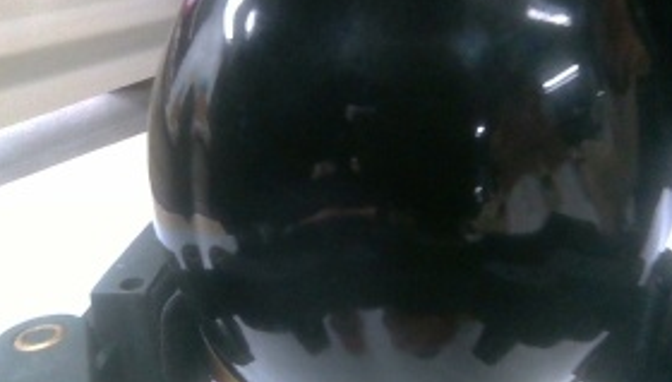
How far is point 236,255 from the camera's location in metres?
0.057

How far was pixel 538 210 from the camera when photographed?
0.165 ft

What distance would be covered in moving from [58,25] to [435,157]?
152.8cm

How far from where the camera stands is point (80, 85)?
143.7 cm

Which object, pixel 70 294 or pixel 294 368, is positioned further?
pixel 70 294

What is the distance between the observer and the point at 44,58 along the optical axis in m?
1.330

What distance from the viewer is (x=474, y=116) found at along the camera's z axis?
0.047 m

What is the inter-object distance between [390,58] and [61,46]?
1541 millimetres

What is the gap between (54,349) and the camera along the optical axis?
65 mm

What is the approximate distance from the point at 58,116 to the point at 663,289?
1789mm

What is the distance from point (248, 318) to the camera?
0.060 meters

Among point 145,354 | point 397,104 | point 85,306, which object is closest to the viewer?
point 397,104

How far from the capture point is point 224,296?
2.39 inches

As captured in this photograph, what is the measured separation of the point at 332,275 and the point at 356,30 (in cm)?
2.4

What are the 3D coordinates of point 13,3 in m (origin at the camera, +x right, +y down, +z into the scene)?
(-0.764, -0.444, 1.223)

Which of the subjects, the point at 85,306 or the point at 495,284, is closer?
the point at 495,284

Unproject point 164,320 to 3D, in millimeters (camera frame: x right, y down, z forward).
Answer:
(-25, 19, 75)

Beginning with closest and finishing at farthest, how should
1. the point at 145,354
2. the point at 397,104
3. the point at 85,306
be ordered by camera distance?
the point at 397,104
the point at 145,354
the point at 85,306

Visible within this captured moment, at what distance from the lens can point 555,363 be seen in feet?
0.200

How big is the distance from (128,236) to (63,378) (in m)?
0.246

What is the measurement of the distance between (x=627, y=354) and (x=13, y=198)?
1.253 ft

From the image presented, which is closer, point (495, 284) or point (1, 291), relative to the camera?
point (495, 284)

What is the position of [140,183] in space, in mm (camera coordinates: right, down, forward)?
(-139, -5, 369)
